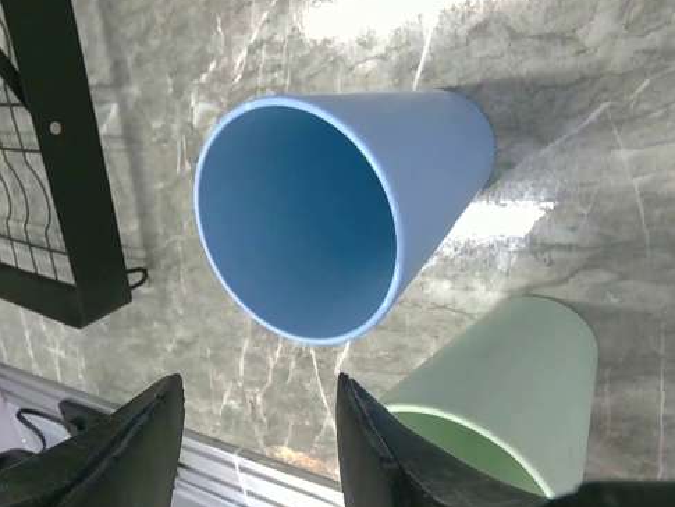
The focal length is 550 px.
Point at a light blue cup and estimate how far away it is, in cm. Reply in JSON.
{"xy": [309, 220], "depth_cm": 24.8}
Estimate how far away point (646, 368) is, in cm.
25.7
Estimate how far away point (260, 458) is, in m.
0.488
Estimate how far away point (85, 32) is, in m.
0.387
